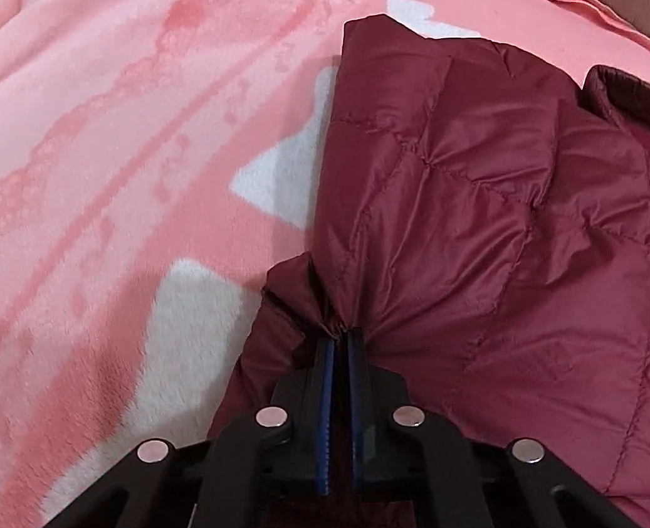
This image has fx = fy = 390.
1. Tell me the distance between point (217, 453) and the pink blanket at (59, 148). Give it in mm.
approximately 197 millimetres
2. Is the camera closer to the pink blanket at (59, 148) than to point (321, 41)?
yes
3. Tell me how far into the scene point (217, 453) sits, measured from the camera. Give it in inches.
approximately 2.5 inches
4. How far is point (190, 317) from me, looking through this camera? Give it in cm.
approximately 13.3 centimetres
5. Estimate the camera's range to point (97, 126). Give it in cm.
approximately 18.4 centimetres
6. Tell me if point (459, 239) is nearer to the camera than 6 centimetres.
no
